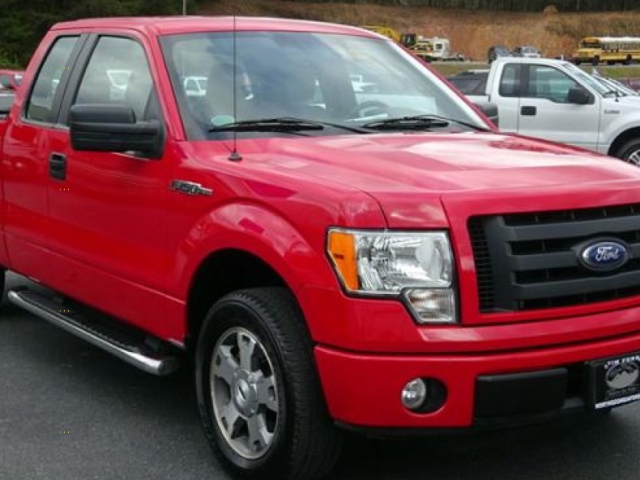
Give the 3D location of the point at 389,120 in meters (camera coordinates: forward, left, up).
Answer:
(4.72, -0.33, 0.57)

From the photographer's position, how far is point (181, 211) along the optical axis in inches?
165

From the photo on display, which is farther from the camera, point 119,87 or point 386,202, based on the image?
point 119,87

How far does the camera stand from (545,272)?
351 cm

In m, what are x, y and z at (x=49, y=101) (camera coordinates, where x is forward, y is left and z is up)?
(5.46, 1.50, 0.77)

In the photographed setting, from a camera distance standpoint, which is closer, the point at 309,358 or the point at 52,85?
the point at 309,358

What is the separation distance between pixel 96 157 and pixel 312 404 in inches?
73.7

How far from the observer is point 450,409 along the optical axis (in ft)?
11.2

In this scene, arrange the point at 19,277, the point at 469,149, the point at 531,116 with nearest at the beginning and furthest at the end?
the point at 469,149 < the point at 19,277 < the point at 531,116

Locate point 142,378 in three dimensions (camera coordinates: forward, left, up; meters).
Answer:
(5.38, 0.96, -0.75)

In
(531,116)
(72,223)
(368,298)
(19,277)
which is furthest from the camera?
(531,116)

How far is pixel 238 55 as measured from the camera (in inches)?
188

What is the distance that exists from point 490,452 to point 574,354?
97cm

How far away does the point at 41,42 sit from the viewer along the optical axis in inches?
240

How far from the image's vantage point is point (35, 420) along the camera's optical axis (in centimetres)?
471

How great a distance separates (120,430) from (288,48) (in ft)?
6.66

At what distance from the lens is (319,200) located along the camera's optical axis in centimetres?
352

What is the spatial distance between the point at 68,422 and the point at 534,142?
256cm

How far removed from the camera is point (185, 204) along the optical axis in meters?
4.17

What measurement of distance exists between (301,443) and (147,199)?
1.40 m

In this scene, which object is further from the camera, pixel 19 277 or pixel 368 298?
pixel 19 277

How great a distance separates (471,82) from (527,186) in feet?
40.7

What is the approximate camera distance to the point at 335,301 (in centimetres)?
343
